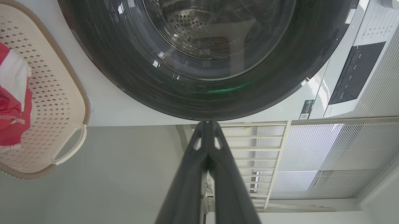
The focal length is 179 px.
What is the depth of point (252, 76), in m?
0.396
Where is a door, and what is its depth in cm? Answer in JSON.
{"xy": [207, 61], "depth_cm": 42.5}
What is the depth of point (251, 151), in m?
2.175
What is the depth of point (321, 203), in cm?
297.2
